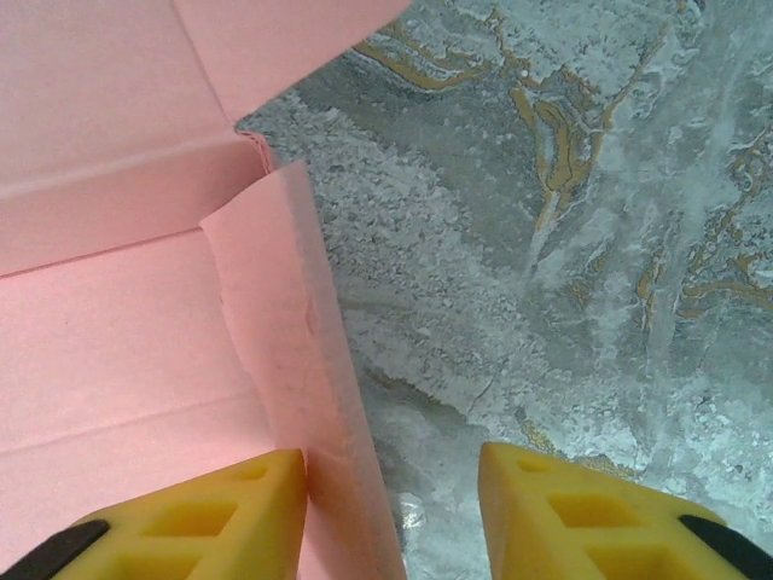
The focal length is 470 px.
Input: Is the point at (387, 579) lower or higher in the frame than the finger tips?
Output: lower
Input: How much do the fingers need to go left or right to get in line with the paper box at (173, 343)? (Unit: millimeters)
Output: left by 55 mm
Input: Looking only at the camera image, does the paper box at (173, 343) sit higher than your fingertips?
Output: yes
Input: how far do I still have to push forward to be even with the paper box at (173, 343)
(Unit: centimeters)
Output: about 3.2 cm
